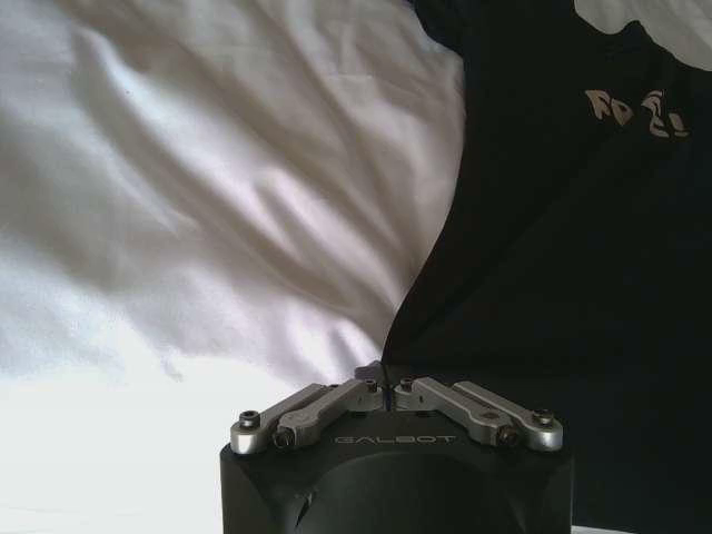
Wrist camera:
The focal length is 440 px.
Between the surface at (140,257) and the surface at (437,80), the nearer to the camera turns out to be the surface at (140,257).
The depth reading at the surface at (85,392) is 0.186 meters.
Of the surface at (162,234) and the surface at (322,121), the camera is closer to the surface at (162,234).
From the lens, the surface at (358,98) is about 0.296 meters away.
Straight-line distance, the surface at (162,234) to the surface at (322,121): 0.122 meters.
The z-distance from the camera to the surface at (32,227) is 0.192 meters.
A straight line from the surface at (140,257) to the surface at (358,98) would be 0.176 meters long.
